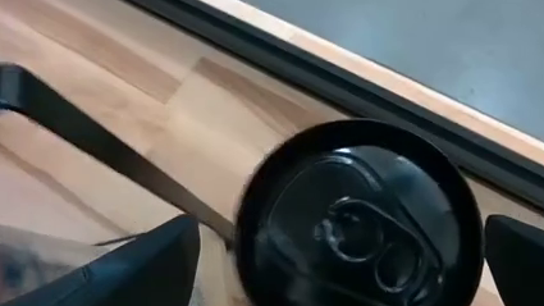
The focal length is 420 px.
the black-topped can near (356,242) → the spot at pixel (337,71) length:
0.18 m.
the spot at pixel (45,101) ↔ the spot at pixel (99,56) distance:
0.24 m.
the spot at pixel (337,71) depth value:
0.26 m.
depth to the black-topped can near (356,242):
0.09 m.
d_depth(the spot at pixel (99,56), the spot at pixel (45,101)):
0.22 m.
depth to the spot at pixel (368,73):
0.26 m.
the spot at pixel (419,200) camera distance:
0.09 m.
